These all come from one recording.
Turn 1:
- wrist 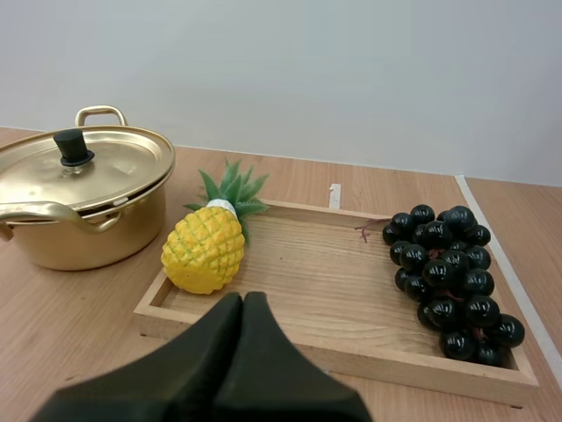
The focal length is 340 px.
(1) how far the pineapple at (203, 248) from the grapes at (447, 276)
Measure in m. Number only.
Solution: 0.17
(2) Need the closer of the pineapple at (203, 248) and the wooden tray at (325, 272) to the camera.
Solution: pineapple
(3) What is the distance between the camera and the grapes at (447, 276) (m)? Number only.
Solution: 0.23
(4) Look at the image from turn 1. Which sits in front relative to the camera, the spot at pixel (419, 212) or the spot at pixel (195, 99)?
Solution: spot at pixel (419, 212)
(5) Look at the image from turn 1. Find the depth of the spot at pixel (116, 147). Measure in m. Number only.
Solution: 0.34
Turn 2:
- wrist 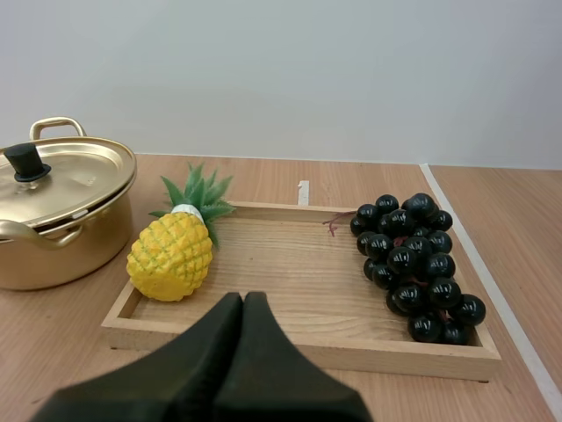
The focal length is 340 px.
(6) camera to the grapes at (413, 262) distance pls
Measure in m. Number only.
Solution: 0.23
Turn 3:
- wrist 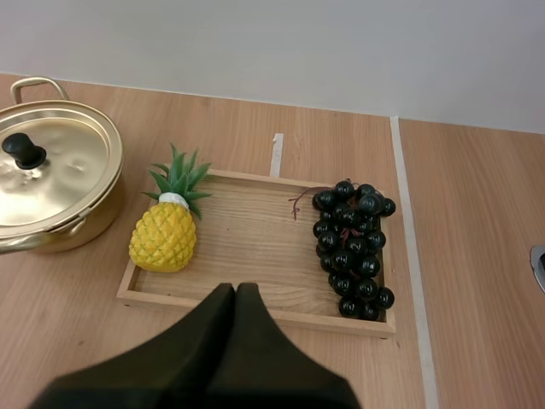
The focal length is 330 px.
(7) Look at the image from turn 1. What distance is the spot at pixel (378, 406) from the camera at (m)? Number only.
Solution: 0.21
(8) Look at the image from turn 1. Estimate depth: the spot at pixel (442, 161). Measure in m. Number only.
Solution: 0.45
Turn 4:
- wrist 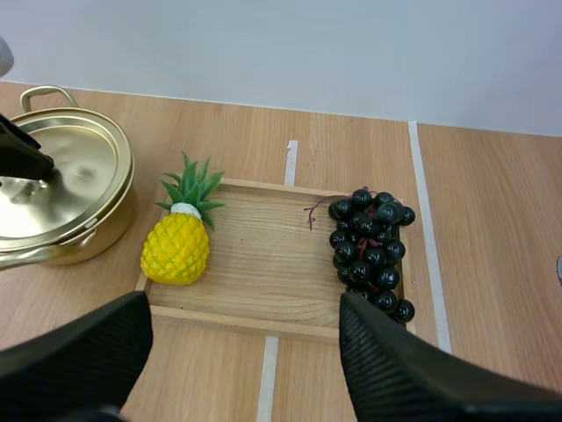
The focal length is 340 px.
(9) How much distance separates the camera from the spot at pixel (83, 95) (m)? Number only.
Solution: 0.48
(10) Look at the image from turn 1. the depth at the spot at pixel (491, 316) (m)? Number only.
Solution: 0.21
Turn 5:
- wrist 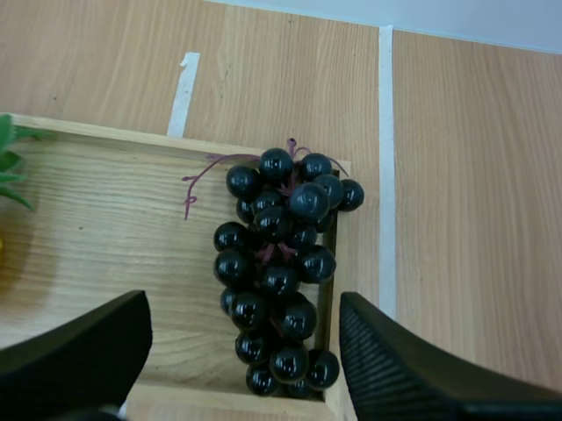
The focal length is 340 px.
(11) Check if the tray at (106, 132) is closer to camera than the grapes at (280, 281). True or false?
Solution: false
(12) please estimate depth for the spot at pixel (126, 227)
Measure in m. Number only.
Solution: 0.22
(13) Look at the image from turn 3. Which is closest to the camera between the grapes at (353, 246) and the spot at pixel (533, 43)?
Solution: grapes at (353, 246)
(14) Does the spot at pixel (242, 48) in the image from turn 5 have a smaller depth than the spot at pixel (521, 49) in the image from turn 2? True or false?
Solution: true
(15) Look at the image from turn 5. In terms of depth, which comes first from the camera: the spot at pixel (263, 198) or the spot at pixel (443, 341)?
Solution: spot at pixel (263, 198)
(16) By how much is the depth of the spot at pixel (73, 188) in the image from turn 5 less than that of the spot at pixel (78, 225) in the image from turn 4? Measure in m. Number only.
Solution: 0.06
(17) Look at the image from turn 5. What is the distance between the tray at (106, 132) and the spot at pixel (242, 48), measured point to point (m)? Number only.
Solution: 0.13
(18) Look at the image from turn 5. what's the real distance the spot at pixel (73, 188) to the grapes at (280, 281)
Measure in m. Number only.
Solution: 0.16
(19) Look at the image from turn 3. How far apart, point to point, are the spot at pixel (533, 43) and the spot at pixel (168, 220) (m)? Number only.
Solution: 0.44
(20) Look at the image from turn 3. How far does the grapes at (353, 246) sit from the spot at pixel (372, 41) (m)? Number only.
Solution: 0.25
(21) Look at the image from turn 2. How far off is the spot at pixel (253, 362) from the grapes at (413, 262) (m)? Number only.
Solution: 0.19
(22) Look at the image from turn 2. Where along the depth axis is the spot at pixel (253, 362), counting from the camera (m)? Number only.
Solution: 0.07
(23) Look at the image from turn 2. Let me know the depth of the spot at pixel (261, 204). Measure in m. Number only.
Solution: 0.35
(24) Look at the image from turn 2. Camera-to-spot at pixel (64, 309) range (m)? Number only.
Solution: 0.27
